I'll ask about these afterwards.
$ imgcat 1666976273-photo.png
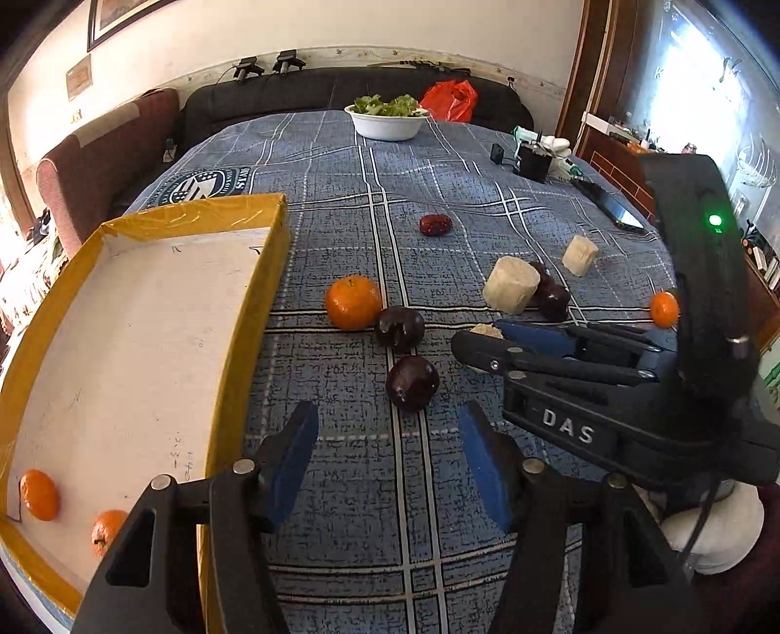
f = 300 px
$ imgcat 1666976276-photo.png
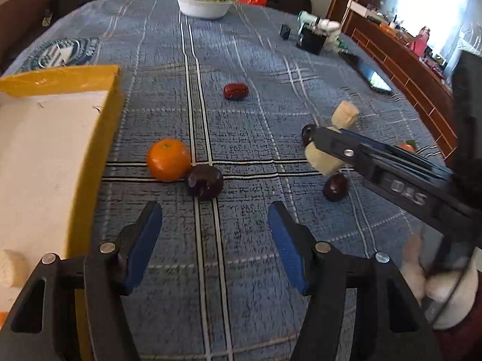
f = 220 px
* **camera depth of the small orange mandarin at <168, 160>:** 15.8 cm
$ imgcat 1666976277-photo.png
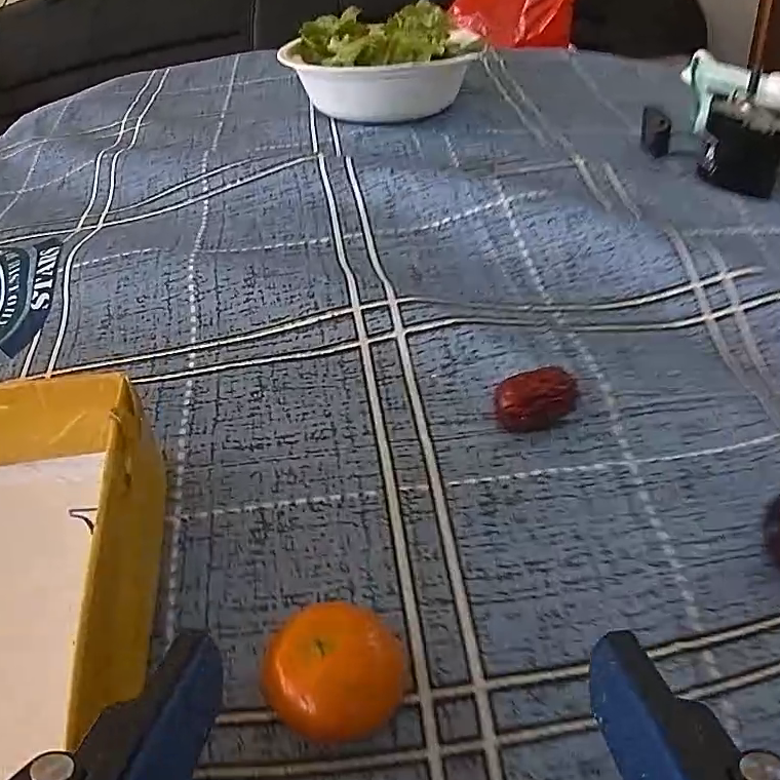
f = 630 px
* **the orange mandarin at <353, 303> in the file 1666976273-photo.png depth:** 17.5 cm
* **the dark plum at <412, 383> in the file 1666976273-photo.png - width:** 2.6 cm
